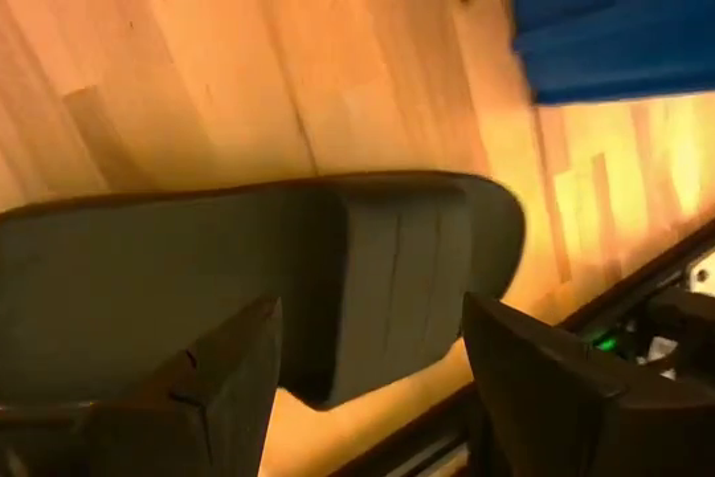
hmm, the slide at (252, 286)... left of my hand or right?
Left.
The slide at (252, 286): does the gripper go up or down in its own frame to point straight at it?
Down.
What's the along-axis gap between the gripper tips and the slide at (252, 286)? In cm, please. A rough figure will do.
7 cm.
